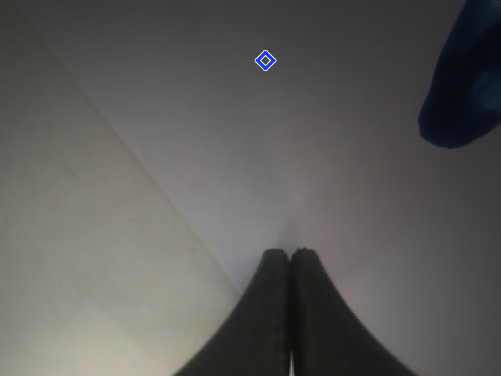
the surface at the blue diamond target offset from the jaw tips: left 0.006 m, then up 0.052 m, then forward 0.022 m
